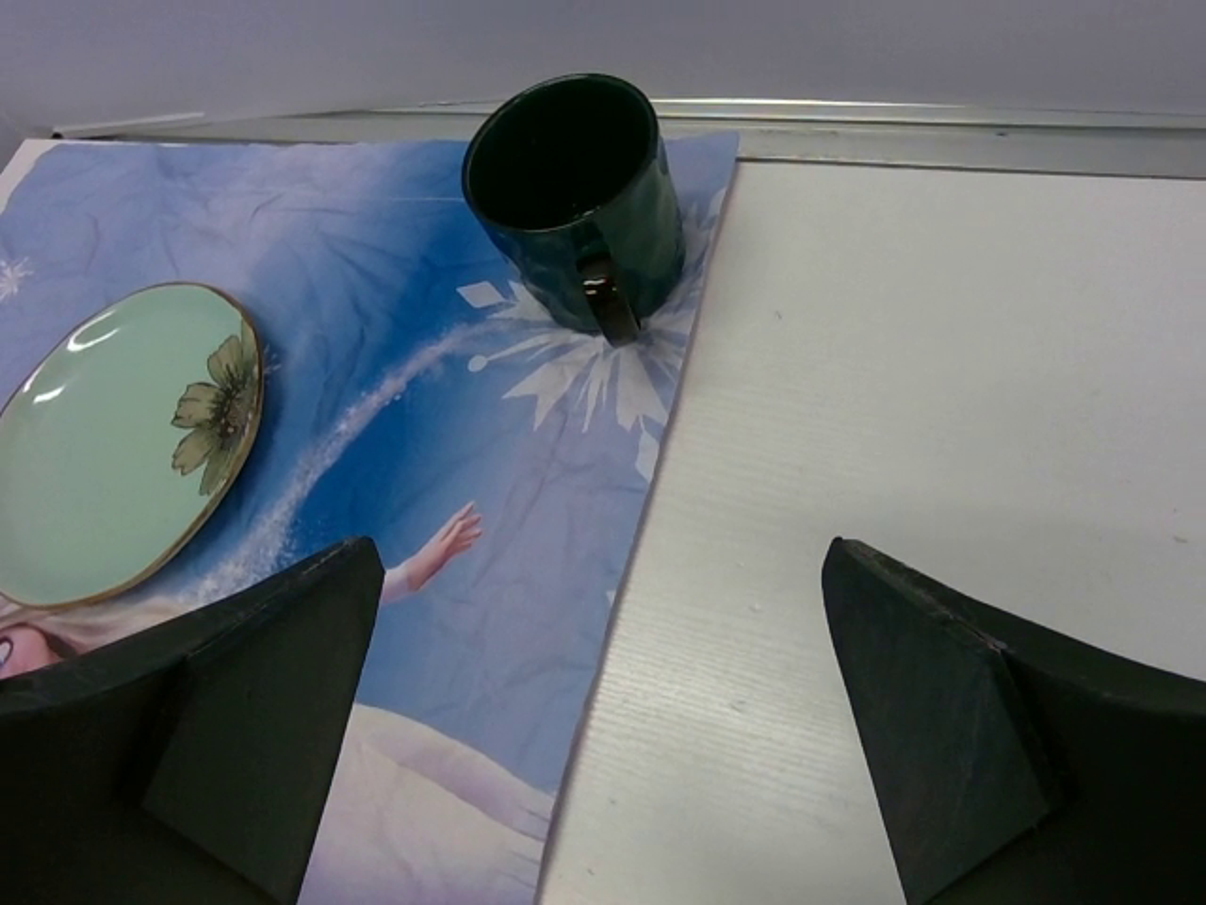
For the dark mug to get to the plate seen at <127, 434>, it must be dragged across the image to the left.
The way the plate seen at <127, 434> must go, vertically in the frame, to land at the dark mug is up.
